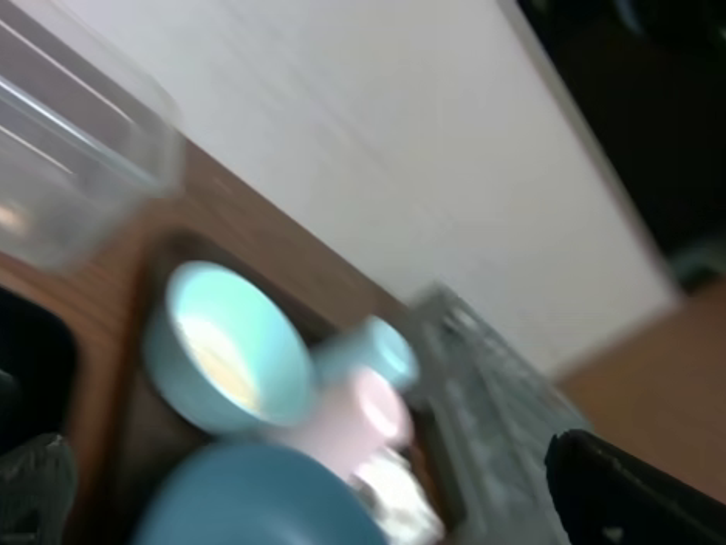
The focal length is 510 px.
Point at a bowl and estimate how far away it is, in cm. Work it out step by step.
Location: (228, 363)
Edge pixels: (166, 298), (292, 424)
Apparent span = sqrt((292 - 166)^2 + (424 - 298)^2) = 178 px
Real span ≈ 11.9 cm
Distance = focal length * real span / apparent span = 510 * 11.9 / 178 = 34.1 cm
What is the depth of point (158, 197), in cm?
45.5
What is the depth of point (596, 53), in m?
0.620
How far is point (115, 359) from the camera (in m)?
0.305
